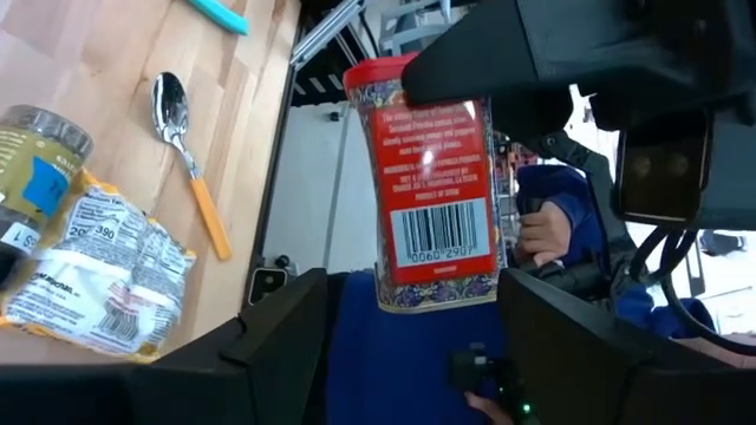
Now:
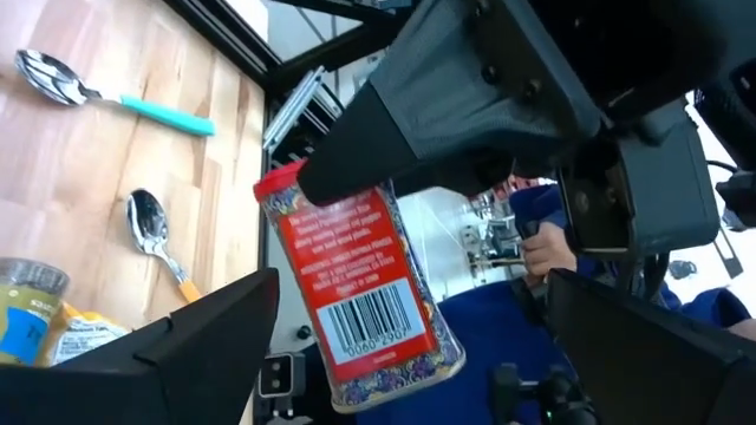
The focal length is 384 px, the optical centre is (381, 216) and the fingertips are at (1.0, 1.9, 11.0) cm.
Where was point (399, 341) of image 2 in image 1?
[463, 257]
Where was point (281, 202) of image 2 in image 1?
[377, 94]
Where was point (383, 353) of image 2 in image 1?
[445, 265]
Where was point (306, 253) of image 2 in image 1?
[393, 152]
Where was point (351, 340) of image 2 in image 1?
[417, 247]
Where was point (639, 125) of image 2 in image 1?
[743, 101]
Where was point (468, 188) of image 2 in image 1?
[524, 134]
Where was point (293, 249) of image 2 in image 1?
[379, 146]
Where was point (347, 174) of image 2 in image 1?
[460, 78]
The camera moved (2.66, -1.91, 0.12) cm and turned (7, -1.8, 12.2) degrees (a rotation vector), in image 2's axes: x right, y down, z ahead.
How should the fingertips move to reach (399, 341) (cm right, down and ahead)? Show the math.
Match in image 1: (463, 257)
Lens distortion: small
Corrected for the turn = (463, 257) rotated by (-7, 1.8, -12.2) degrees = (489, 285)
Parallax in x = 489 - 399 = 90 px
Pixels from centre = 489 - 381 = 108 px
Depth = (focal length * move right - pixels from centre * move ahead) / parallax = (384 * 2.66 - 108 * 0.12) / 90 = (1021.44 - 12.96) / 90 = 1008.48 / 90 = 11.2 cm
Right of the camera = (x - centre x) * depth / focal length = (399 - 381) * 11.2 / 384 = 0.5 cm
Down from the camera = (y - centre y) * depth / focal length = (341 - 216) * 11.2 / 384 = 3.6 cm
From the fingertips = (right, down, depth) - fingertips = (0.5, 3.6, 11.2) - (1.0, 1.9, 11.0) = (-0.5, 1.7, 0.2) cm
Would the fingertips close on that exact spot? maybe
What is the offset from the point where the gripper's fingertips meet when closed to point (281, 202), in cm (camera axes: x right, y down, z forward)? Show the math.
Match in image 1: (377, 94)
Lens distortion: small
Corrected for the turn = (377, 94) rotated by (-7, 1.8, -12.2) degrees = (369, 146)
Parallax in x = 369 - 281 = 88 px
Pixels from centre = 369 - 381 = -12 px
Depth = (focal length * move right - pixels from centre * move ahead) / parallax = (384 * 2.66 - (-12) * 0.12) / 88 = (1021.44 - (-1.44)) / 88 = 1022.88 / 88 = 11.6 cm
Right of the camera = (x - centre x) * depth / focal length = (281 - 381) * 11.6 / 384 = -3.0 cm
Down from the camera = (y - centre y) * depth / focal length = (202 - 216) * 11.6 / 384 = -0.4 cm
From the fingertips = (right, down, depth) - fingertips = (-3.0, -0.4, 11.6) - (1.0, 1.9, 11.0) = (-4.0, -2.3, 0.6) cm
Would the fingertips close on that exact spot? no
